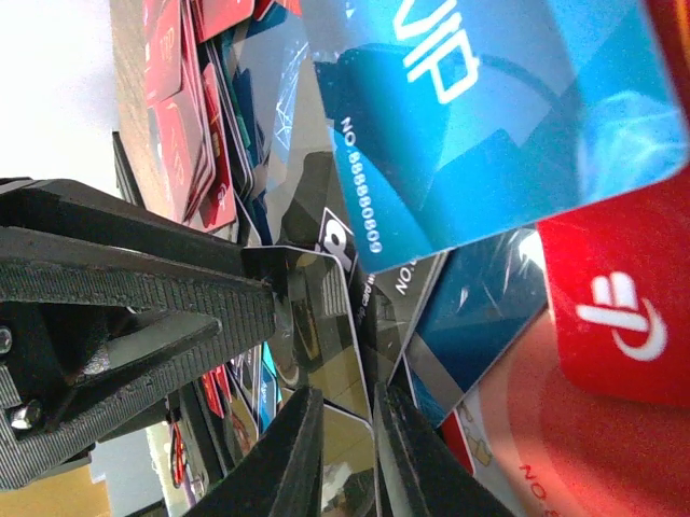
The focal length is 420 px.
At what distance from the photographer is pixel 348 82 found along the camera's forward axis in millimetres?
80

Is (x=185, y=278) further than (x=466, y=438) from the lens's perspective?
Yes

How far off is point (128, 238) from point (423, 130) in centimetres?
10.1

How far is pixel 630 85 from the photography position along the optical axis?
0.046 meters

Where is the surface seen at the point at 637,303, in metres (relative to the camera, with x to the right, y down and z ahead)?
(0.035, 0.005, 0.050)

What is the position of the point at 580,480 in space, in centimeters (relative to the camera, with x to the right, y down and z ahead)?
(3.5, 3.3, 6.2)

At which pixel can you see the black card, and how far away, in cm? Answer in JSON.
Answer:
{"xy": [323, 345], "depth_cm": 11.5}

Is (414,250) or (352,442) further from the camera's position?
(352,442)

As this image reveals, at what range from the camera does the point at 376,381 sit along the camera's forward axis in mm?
97

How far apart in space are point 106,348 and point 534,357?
135mm

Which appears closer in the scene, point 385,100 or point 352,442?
point 385,100

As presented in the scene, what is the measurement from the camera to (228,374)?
0.698 feet

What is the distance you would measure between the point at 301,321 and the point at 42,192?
0.085 m

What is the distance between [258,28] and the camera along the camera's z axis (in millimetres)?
120

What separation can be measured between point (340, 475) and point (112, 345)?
0.285 feet

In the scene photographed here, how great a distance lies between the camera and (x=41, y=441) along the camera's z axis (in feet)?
0.337

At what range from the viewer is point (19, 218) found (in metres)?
0.123

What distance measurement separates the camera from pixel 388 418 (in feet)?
0.257
